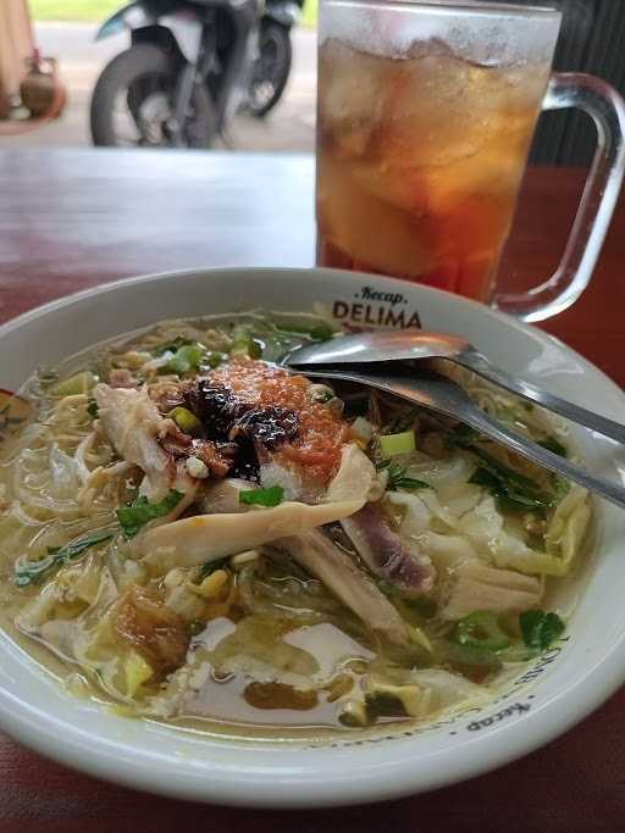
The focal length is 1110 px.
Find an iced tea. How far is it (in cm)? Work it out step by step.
Location: (420, 162)
Edge pixels: (413, 279), (430, 40)
Size in the image = sqrt((430 - 413)^2 + (279 - 40)^2) = 240 px
Physical size ≈ 9.2 cm
Distance from the camera = focal length * physical size / size in the image = 1110 * 9.2 / 240 = 42.5 cm
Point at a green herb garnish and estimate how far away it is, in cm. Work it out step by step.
Location: (502, 478)
Edge pixels: (451, 432), (545, 515)
Size in the image = sqrt((545 - 451)^2 + (515 - 432)^2) = 125 px
Physical size ≈ 4.1 cm
Distance from the camera = focal length * physical size / size in the image = 1110 * 4.1 / 125 = 36.4 cm
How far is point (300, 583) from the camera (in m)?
0.339
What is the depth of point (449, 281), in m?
0.455
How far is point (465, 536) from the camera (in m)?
0.347
